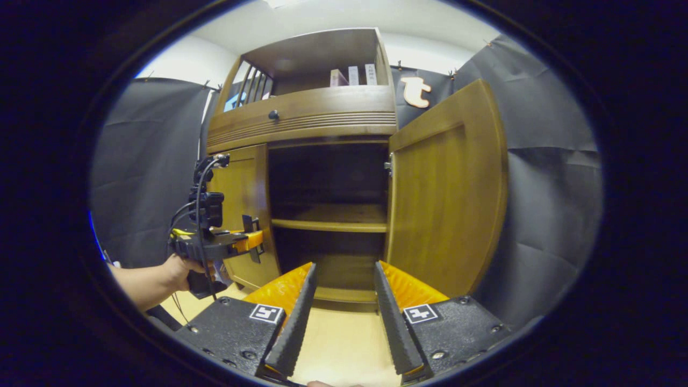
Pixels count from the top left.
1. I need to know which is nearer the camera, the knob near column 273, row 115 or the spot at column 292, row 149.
The knob near column 273, row 115 sits closer.
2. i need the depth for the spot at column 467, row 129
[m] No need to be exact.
The spot at column 467, row 129 sits about 0.10 meters away.
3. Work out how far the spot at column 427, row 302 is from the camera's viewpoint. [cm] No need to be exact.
It's roughly 7 centimeters from the lens.
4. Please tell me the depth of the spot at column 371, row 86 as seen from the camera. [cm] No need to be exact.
Looks like 32 centimeters.
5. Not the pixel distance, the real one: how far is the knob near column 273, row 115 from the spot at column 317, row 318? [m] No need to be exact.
Roughly 0.67 meters in a straight line.
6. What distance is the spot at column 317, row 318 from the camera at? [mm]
Its depth is about 424 millimeters.
